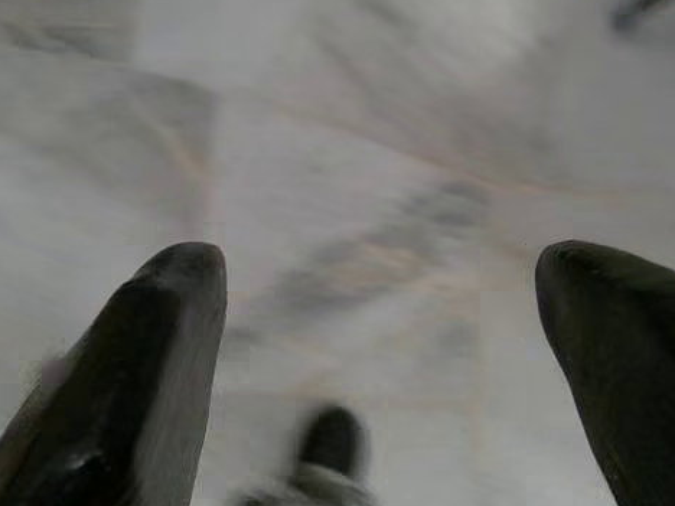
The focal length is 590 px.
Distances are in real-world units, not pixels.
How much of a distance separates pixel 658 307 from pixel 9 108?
2.835 feet

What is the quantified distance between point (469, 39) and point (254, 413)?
546 mm

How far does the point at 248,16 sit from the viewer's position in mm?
768

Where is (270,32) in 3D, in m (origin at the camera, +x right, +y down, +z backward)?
(-0.091, -0.295, -0.763)

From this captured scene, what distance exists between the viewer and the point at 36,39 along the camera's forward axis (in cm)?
77.0

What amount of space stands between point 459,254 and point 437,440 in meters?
0.205

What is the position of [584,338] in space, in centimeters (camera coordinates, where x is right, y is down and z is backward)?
(3.5, 1.2, -8.7)

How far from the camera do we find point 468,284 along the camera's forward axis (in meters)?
0.681

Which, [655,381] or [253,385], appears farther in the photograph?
[253,385]

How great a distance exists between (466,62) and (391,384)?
1.394ft

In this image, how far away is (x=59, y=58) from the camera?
0.767 meters

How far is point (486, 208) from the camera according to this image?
0.710 metres

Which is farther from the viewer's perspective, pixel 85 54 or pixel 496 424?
pixel 85 54

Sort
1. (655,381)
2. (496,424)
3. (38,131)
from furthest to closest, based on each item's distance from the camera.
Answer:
(38,131) → (496,424) → (655,381)

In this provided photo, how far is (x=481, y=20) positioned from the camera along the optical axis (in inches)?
30.88

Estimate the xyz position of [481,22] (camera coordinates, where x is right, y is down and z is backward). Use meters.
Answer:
(0.191, -0.310, -0.784)

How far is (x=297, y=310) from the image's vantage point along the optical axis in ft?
2.192

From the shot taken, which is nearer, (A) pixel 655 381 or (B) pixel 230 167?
(A) pixel 655 381

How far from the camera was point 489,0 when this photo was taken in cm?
79.0

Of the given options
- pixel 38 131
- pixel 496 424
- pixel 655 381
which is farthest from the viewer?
pixel 38 131

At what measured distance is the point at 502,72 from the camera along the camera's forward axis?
0.777m

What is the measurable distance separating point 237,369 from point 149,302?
60.7cm

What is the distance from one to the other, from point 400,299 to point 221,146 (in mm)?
290
